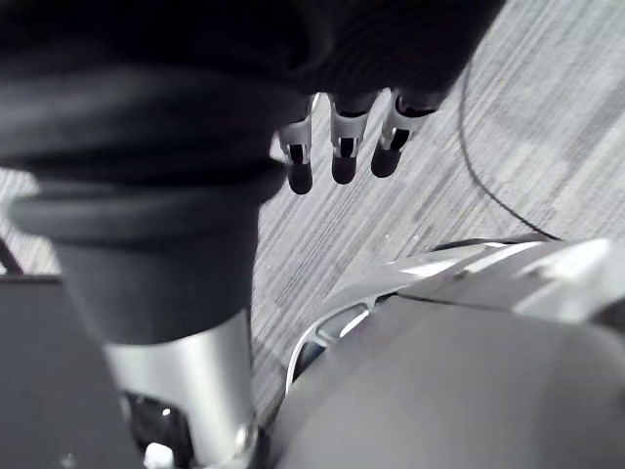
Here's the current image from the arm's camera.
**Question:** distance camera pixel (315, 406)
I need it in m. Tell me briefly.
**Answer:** The camera is separated from pixel (315, 406) by 0.124 meters.

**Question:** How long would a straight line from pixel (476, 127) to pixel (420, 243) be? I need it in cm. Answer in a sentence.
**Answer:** The real-world distance between pixel (476, 127) and pixel (420, 243) is approximately 24.0 centimeters.

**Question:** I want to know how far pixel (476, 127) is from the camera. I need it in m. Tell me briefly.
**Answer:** Looking through the camera, pixel (476, 127) is about 0.558 meters away.

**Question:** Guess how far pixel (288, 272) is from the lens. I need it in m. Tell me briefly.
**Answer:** The z-distance from the camera to pixel (288, 272) is 0.687 meters.

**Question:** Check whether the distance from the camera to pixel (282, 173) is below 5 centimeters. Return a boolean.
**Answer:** False

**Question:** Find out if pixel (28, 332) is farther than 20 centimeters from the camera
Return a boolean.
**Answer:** True

